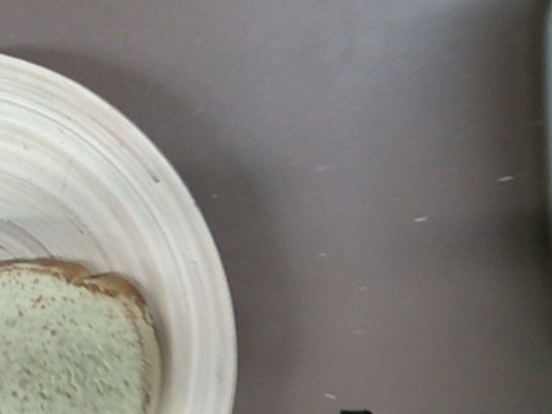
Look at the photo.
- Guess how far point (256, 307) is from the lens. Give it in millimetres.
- Roughly 362 millimetres from the viewpoint.
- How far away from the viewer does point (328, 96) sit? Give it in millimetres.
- Maybe 348 millimetres.
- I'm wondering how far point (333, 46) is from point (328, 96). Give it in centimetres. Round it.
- Roughly 3 centimetres.
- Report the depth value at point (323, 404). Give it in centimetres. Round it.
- Its depth is about 37 centimetres.
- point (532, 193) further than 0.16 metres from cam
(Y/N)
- Y
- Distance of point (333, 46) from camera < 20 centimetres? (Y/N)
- N
